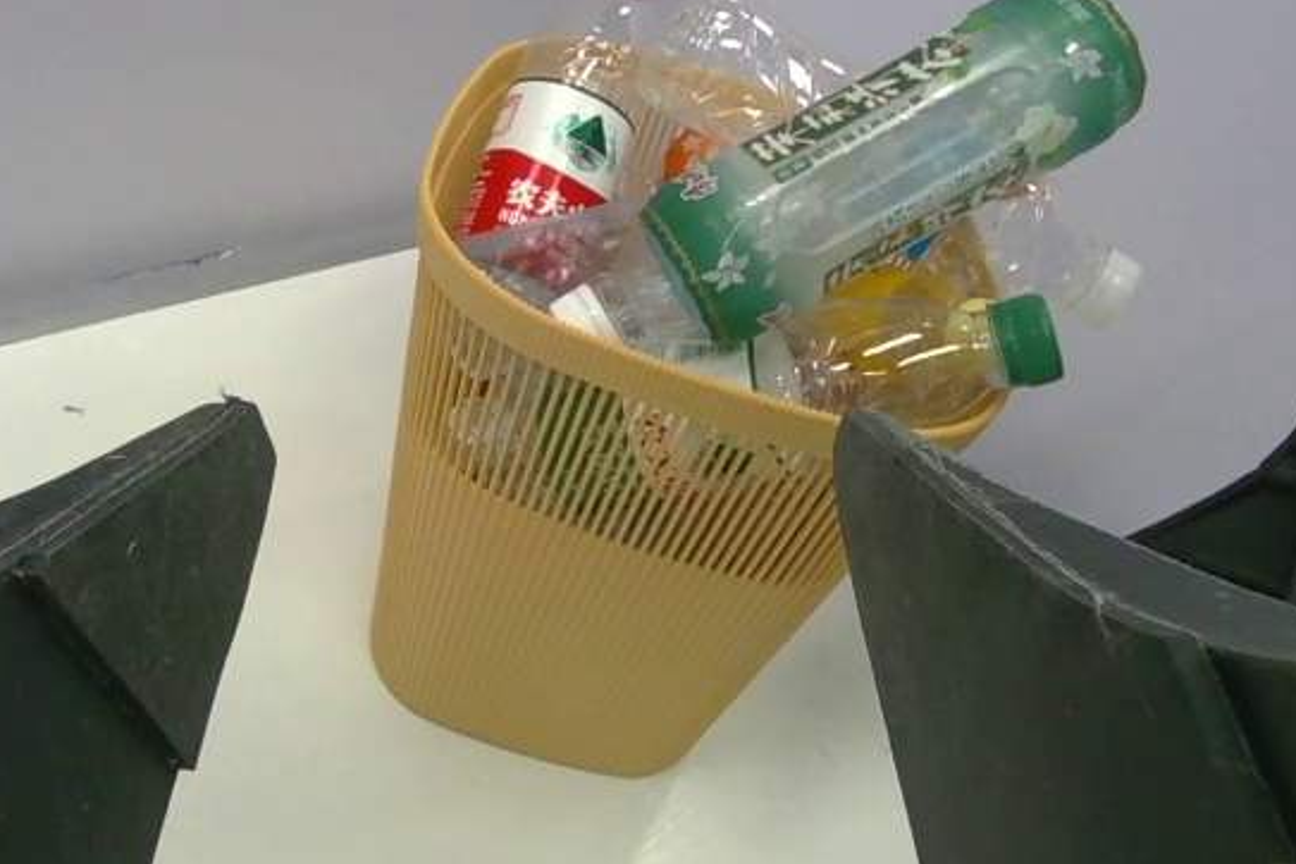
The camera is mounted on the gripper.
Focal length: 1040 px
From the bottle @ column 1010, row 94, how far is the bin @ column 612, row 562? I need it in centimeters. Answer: 23.4 centimeters
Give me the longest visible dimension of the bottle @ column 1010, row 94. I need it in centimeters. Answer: 20.9 centimeters
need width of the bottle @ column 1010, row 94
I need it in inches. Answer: 2.4 inches
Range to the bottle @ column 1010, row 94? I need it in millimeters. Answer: 348 millimeters
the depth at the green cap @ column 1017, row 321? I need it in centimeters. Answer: 36.0 centimeters
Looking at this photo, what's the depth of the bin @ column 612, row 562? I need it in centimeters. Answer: 42.6 centimeters
